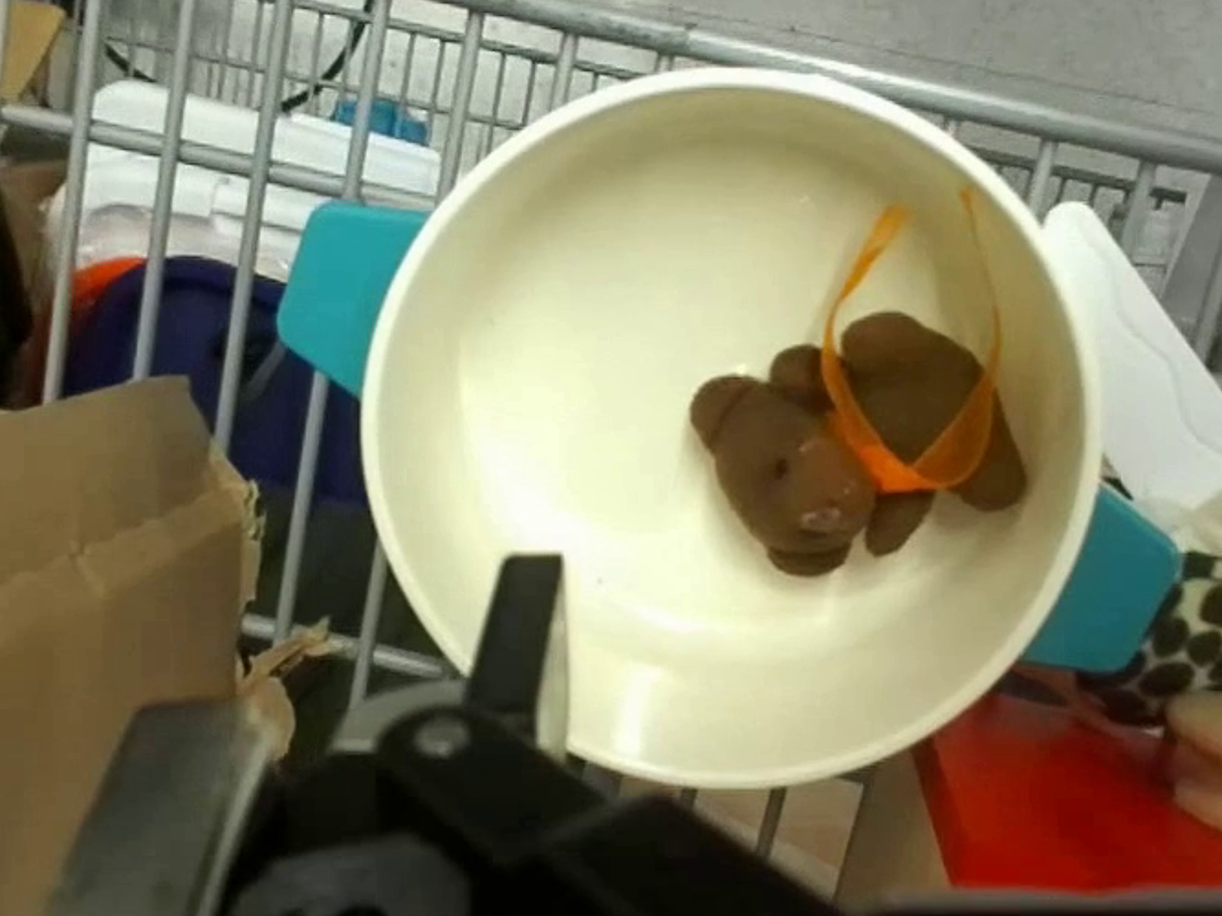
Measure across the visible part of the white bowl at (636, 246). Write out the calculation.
Actual span ≈ 12.3 cm
Edges: (441, 205), (1027, 642)
Span in pixels = √((1027 - 441)² + (642 - 205)²) = 731 px
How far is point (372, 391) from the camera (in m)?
0.229
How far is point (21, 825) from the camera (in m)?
0.238
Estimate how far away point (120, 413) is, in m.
0.268
